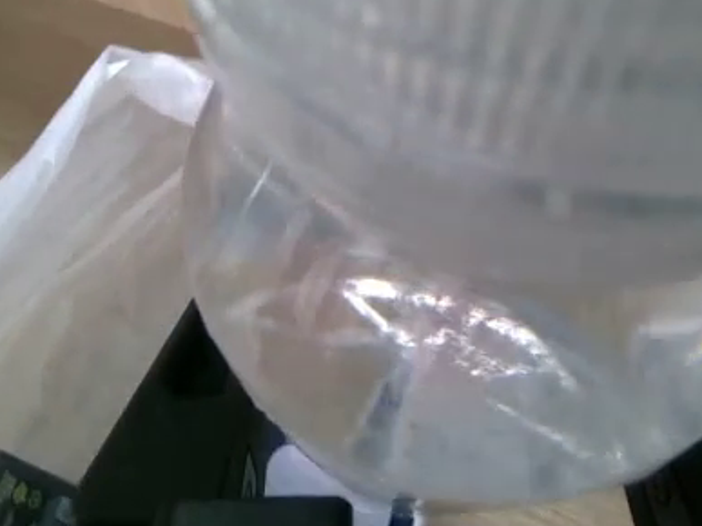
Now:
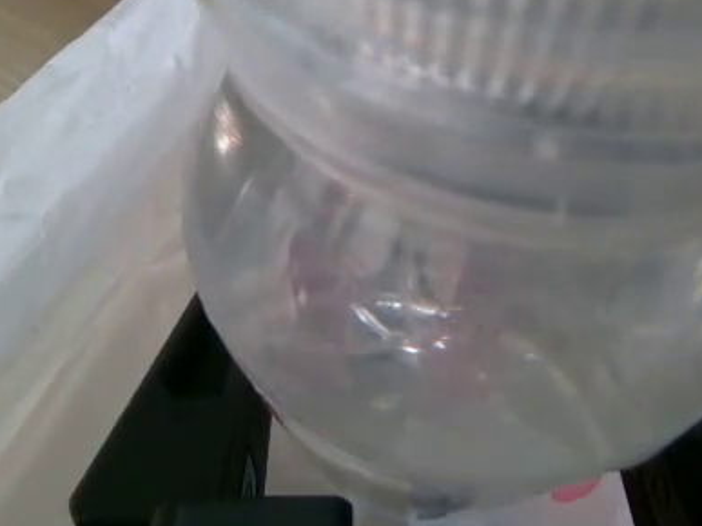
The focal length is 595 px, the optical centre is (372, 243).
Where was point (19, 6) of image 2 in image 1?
out of view
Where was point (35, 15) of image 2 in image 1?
out of view
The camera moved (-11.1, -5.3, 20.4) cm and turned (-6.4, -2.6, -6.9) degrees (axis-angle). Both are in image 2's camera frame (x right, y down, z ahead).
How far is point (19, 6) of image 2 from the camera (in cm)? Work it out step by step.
In image 1: out of view, so can't triangulate
Estimated depth ≈ 30.9 cm
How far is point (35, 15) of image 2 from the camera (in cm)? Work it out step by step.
In image 1: out of view, so can't triangulate
Estimated depth ≈ 30.6 cm
